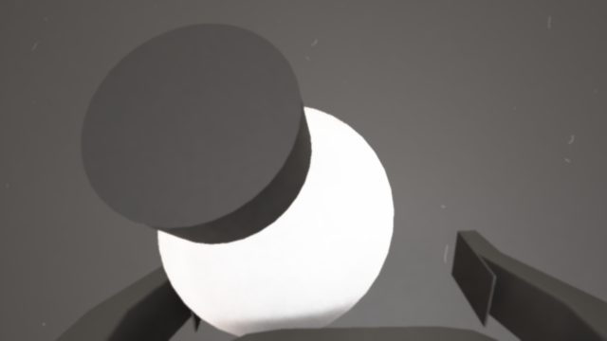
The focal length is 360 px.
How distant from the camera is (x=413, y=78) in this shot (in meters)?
0.235

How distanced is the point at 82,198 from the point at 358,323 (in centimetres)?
19.1

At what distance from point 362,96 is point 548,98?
0.367ft

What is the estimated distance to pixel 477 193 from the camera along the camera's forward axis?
20.4cm

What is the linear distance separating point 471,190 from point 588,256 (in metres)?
0.064

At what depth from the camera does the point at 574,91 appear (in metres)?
0.218

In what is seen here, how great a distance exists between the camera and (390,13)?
0.256 metres

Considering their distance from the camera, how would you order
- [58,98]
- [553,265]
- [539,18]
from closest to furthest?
[553,265], [539,18], [58,98]

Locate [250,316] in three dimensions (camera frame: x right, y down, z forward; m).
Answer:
(-0.011, 0.031, 0.077)

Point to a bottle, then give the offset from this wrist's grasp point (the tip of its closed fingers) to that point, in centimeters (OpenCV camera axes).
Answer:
[231, 173], offset (-2.1, -3.4, -10.3)

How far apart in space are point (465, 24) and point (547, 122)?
8.6cm

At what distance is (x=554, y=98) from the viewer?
0.715 ft

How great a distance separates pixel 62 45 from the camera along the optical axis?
0.287 m

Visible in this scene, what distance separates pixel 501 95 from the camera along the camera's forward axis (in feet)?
0.732

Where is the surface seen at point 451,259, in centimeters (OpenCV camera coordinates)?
(8.0, 4.8, 19.4)

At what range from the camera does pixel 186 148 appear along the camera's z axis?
0.149 ft

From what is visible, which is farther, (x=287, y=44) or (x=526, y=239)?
(x=287, y=44)

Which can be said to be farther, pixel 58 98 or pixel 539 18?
pixel 58 98
